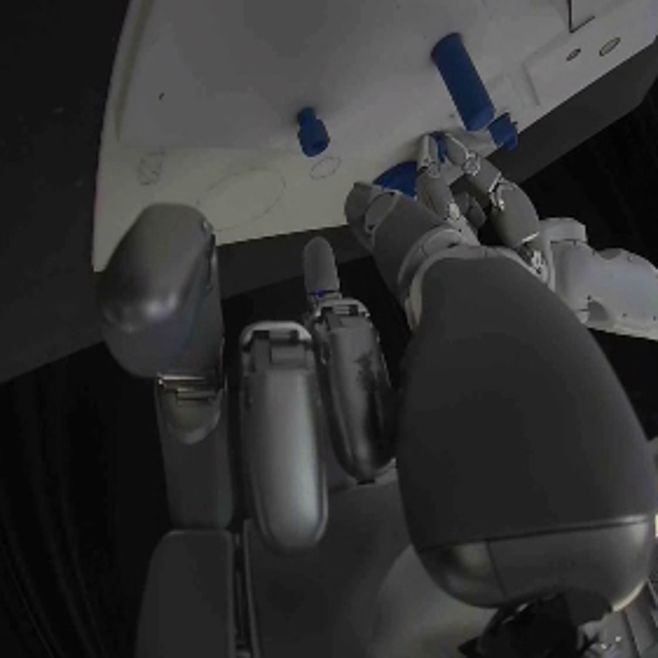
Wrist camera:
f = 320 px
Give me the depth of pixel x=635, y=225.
84.4 centimetres

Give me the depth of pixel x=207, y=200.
17.8 centimetres

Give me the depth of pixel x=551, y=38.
14.2 centimetres

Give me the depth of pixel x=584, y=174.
92.6 centimetres

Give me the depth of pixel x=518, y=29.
13.0 centimetres

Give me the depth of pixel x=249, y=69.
9.4 centimetres

